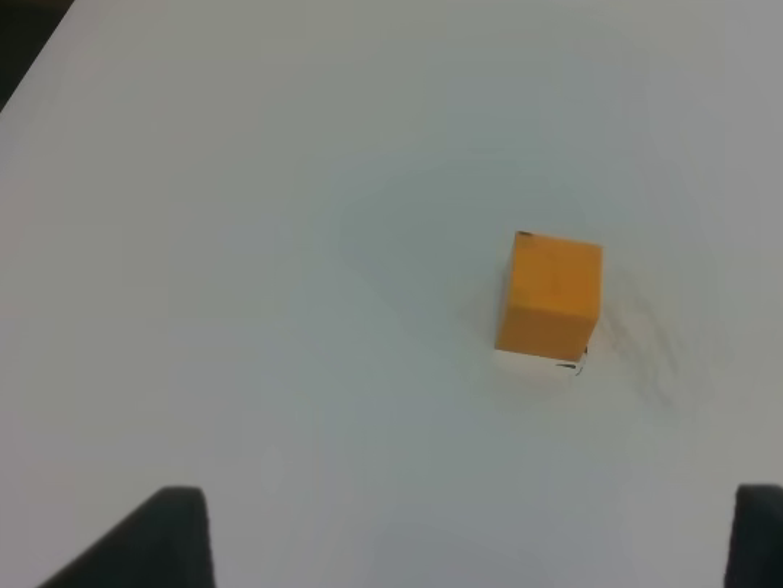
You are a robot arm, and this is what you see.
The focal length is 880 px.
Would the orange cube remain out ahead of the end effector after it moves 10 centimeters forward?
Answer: yes
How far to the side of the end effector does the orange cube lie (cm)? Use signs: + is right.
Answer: +3.8
